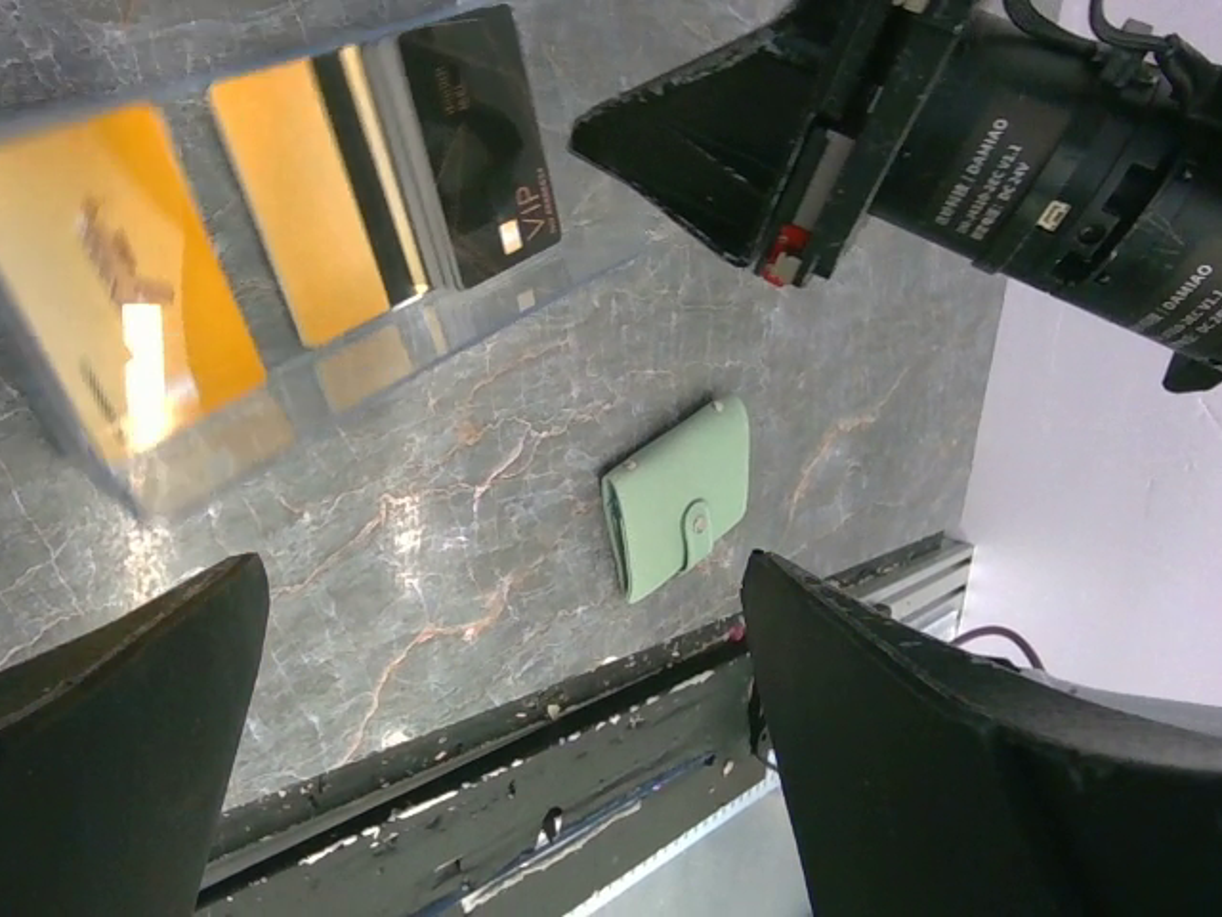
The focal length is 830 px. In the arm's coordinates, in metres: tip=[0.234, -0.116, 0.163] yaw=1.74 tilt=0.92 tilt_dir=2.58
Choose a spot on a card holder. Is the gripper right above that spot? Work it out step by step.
Card holder: pixel (676, 488)
Spot straight below the gripper: (181, 430)
Error right in the picture ≈ 0.246 m
Error up in the picture ≈ -0.063 m
Picture right, in the arm's axes = (cos(yaw), sin(yaw)) = (cos(1.74), sin(1.74)) = (-0.168, 0.986)
Picture up, in the arm's axes = (-sin(yaw), cos(yaw)) = (-0.986, -0.168)
Move = error right * picture right + error up * picture up = 0.246 * (-0.168, 0.986) + (-0.063) * (-0.986, -0.168) = (0.021, 0.253) m
New position = tip + move = (0.234, -0.116) + (0.021, 0.253) = (0.255, 0.137) m
Length of the move = sqrt(0.021^2 + 0.253^2) = 0.254 m
Lined up (within 0.02 m)? 0.254 >= 0.02, so no
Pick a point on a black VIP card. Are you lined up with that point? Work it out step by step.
Black VIP card: pixel (463, 52)
Spot straight below the gripper: (181, 430)
Error right in the picture ≈ 0.095 m
Error up in the picture ≈ 0.120 m
Picture right, in the arm's axes = (cos(yaw), sin(yaw)) = (cos(1.74), sin(1.74)) = (-0.168, 0.986)
Picture up, in the arm's axes = (-sin(yaw), cos(yaw)) = (-0.986, -0.168)
Move = error right * picture right + error up * picture up = 0.095 * (-0.168, 0.986) + 0.120 * (-0.986, -0.168) = (-0.134, 0.074) m
New position = tip + move = (0.234, -0.116) + (-0.134, 0.074) = (0.100, -0.042) m
Length of the move = sqrt((-0.134)^2 + 0.074^2) = 0.153 m
Lined up (within 0.02 m)? 0.153 >= 0.02, so no
